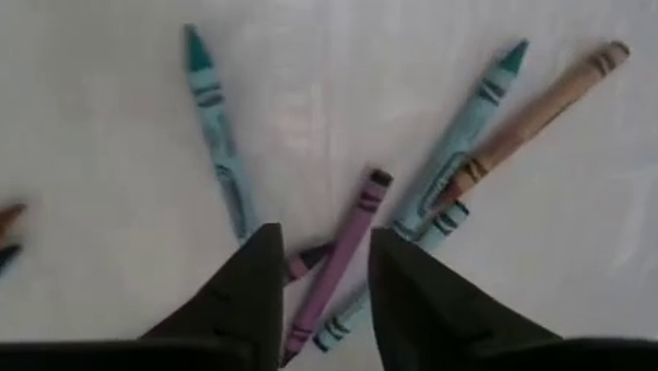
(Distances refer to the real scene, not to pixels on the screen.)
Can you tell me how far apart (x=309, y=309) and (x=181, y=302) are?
1.98 inches

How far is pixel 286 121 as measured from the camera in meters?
0.164

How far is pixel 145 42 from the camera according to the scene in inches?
5.48

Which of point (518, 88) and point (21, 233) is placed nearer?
point (21, 233)

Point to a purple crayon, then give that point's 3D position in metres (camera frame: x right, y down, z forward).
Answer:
[339, 260], at (0.004, 0.029, 0.192)

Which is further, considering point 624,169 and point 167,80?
point 624,169

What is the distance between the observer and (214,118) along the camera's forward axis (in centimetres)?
15.4

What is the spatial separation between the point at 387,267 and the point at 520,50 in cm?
12.9

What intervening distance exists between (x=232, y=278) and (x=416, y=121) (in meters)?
0.122

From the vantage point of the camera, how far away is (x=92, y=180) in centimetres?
15.0

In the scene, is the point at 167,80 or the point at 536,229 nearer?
the point at 167,80

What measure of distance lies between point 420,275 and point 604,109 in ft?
0.545

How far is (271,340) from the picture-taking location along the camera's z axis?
82 mm

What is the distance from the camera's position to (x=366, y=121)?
0.174 m

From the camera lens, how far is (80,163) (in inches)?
5.78

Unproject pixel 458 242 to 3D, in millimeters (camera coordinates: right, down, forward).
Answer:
(54, 24, 212)

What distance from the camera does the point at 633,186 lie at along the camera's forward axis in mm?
232

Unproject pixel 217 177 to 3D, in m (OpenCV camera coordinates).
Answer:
(-0.038, -0.003, 0.164)
